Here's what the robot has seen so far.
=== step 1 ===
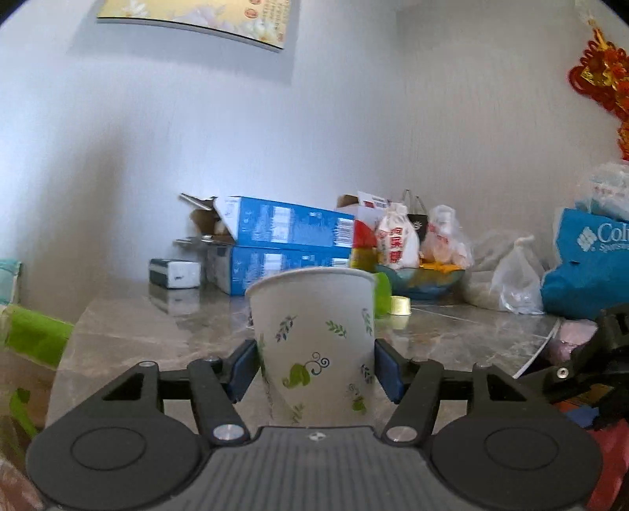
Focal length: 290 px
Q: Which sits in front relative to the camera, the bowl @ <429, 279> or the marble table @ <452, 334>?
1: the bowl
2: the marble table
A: 2
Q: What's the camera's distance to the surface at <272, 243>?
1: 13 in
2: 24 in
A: 2
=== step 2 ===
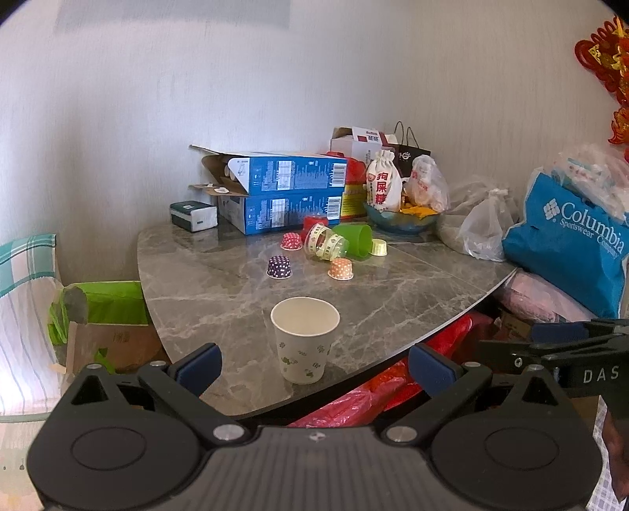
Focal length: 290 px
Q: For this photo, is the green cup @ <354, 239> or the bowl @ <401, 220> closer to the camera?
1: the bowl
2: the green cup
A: 2
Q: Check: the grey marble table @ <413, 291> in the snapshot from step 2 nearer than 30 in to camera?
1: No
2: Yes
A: 2
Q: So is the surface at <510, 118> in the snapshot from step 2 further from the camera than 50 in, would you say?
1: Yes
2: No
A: 2
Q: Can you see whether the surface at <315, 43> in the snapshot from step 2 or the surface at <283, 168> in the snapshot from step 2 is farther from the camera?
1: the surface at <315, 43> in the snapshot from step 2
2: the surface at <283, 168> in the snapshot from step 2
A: 1
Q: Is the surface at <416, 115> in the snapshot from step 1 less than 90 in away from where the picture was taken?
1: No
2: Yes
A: 2
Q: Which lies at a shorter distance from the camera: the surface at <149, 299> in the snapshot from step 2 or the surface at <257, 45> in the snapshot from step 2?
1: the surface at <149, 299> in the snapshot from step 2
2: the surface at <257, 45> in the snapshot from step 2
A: 1
